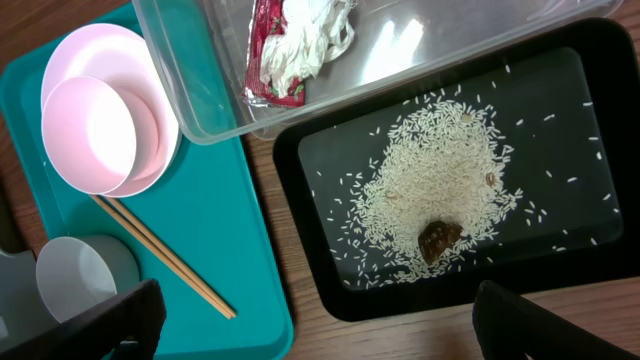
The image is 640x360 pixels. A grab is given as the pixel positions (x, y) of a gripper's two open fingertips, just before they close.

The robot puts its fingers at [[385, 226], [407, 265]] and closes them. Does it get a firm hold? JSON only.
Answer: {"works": false, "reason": "misses"}

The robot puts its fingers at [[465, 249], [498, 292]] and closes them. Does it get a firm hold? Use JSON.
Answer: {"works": false, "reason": "misses"}

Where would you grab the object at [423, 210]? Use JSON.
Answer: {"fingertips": [[394, 244], [485, 217]]}

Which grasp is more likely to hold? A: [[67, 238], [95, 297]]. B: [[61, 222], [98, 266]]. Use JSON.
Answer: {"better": "B", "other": "finger_hits_object"}

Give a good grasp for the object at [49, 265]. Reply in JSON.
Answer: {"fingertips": [[74, 221], [94, 262]]}

